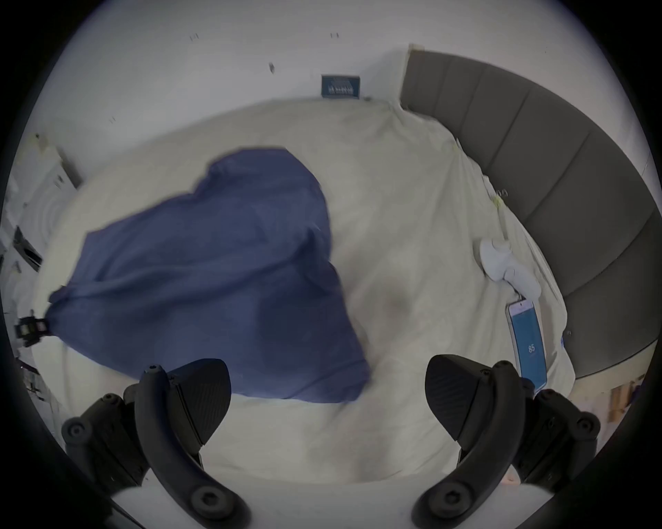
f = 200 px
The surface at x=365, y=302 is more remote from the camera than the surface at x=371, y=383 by four centimetres.
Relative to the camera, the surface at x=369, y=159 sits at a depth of thirty-four centimetres.
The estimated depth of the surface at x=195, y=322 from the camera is eighteen centimetres.
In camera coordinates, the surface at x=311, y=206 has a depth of twenty-seven centimetres.
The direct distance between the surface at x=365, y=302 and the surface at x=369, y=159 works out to twenty-eight centimetres.
